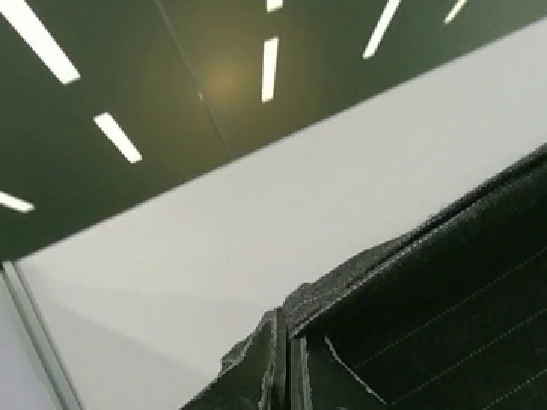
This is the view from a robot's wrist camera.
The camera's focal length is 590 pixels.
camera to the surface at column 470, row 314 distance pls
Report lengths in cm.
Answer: 19 cm.
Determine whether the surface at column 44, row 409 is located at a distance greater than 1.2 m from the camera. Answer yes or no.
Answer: No.
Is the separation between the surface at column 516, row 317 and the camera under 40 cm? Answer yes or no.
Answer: Yes.
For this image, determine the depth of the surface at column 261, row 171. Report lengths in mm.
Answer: 1044 mm.
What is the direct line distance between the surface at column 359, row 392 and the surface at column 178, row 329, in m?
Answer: 0.95 m.
